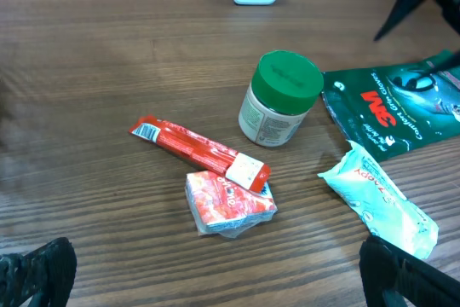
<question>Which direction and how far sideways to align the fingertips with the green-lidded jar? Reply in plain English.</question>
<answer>63 millimeters to the right to line up with the green-lidded jar.</answer>
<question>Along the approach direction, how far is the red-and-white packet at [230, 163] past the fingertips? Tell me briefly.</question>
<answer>I'd say 152 millimeters.</answer>
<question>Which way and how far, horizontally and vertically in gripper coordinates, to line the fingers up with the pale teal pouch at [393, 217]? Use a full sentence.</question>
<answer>Move the gripper 172 millimeters to the right and 103 millimeters down.</answer>
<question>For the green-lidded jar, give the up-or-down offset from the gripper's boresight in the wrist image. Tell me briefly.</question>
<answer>Move 18 millimeters up.</answer>
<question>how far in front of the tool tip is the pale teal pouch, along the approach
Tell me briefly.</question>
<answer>145 millimeters forward.</answer>
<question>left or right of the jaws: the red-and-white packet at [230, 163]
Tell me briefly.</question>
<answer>right</answer>
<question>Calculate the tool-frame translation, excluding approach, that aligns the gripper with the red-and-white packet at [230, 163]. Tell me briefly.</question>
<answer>Shift 11 millimeters to the right and 46 millimeters down.</answer>
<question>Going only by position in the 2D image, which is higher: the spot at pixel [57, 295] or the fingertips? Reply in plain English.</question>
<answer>In the 2D image, the fingertips appear higher than the spot at pixel [57, 295].</answer>
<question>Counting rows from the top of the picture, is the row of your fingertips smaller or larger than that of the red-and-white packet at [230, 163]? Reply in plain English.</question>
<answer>The row number is larger for the fingertips.</answer>
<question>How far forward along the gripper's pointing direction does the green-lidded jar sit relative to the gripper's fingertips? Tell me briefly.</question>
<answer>It's 186 millimeters.</answer>
